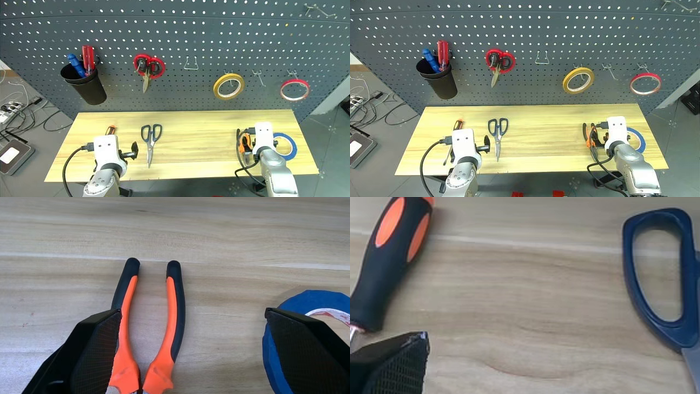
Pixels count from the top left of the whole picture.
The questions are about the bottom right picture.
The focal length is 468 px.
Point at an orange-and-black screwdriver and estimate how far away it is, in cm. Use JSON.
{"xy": [387, 254], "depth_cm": 24.9}
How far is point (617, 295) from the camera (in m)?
0.237
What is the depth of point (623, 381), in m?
0.213
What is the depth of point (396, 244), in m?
0.251
